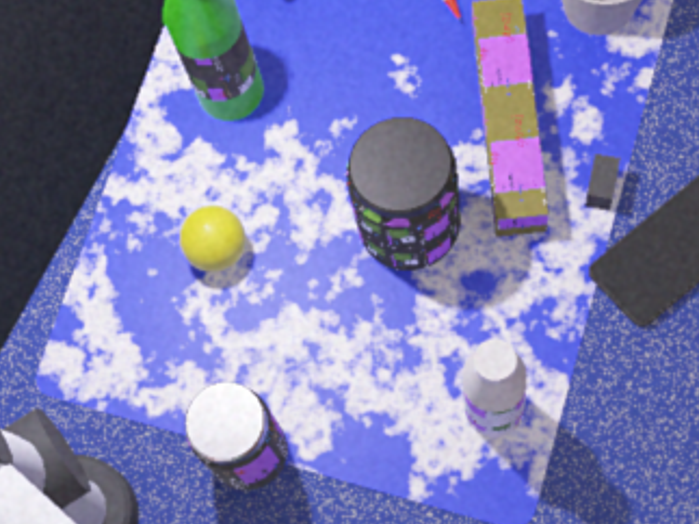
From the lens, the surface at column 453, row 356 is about 44.5 inches away.
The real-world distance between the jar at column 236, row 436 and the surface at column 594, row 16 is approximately 18.5 inches.
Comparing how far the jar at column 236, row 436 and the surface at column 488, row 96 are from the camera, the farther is the surface at column 488, row 96.
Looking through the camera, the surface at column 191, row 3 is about 41.9 inches away.
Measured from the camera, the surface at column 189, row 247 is 44.7 inches away.
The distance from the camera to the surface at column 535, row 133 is 45.2 inches.
